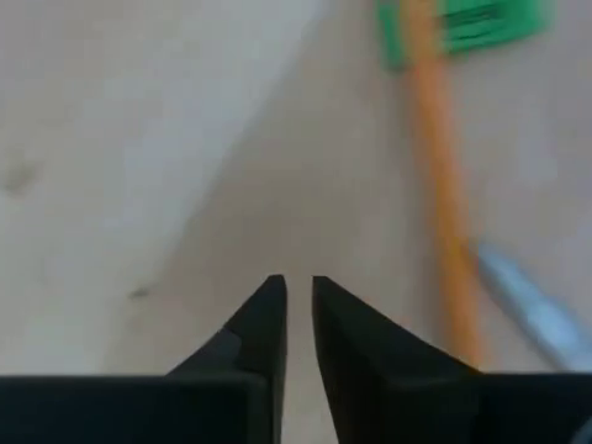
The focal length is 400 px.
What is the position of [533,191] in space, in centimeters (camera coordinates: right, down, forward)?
(7.6, -1.0, 13.5)

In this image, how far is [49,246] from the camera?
117 mm

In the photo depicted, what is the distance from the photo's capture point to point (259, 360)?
6.2cm

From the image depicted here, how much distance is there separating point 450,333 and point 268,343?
87mm

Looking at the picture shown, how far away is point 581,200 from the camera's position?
137 millimetres

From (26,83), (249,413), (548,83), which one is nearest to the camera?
(249,413)

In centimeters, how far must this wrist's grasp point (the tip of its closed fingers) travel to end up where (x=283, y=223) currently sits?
2.5

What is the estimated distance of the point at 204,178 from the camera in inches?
4.78

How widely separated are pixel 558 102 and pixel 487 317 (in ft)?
0.24

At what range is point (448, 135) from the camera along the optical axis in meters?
0.13

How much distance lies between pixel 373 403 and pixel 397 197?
0.253 ft

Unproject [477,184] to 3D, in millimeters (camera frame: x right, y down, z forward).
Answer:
(58, -12, 132)

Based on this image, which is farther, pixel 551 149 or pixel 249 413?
pixel 551 149

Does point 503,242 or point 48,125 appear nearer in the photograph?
point 48,125

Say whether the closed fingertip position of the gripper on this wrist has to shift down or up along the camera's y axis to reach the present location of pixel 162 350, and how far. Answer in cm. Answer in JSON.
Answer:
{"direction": "down", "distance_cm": 2.1}

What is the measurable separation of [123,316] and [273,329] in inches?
2.71

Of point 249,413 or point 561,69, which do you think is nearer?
point 249,413

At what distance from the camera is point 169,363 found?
123 mm

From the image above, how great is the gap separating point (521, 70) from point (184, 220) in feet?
0.38

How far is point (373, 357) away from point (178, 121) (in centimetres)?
9.0

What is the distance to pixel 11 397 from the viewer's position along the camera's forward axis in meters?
0.03

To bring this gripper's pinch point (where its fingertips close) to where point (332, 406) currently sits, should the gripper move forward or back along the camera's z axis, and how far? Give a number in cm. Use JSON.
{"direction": "back", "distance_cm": 2.0}

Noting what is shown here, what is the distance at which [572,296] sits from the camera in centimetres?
13.9

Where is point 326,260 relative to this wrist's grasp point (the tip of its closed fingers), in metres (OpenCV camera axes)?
(0.008, -0.008, 0.018)

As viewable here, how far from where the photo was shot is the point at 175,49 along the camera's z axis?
0.12 meters

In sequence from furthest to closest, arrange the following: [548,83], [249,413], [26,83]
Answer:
[548,83] > [26,83] > [249,413]

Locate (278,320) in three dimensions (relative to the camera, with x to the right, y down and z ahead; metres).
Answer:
(-0.004, 0.019, 0.079)
